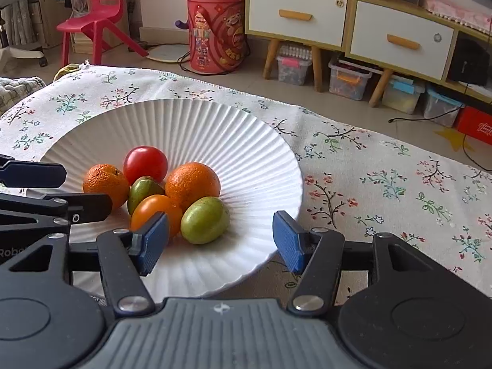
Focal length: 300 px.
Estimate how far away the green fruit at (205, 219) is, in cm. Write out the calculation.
True size: about 3.2 cm
Opposite edges: (183, 236), (224, 206)
Apparent size = sqrt((224 - 183)^2 + (236 - 206)^2) = 51 px
Distance = focal length * true size / apparent size = 300 * 3.2 / 51 = 18.8 cm
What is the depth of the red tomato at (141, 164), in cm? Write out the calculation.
True size: about 3.6 cm
Opposite edges: (123, 166), (167, 163)
Apparent size = sqrt((167 - 123)^2 + (166 - 163)^2) = 44 px
Distance = focal length * true size / apparent size = 300 * 3.6 / 44 = 24.5 cm
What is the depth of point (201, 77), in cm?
124.4
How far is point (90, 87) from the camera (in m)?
0.385
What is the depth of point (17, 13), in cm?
145.2
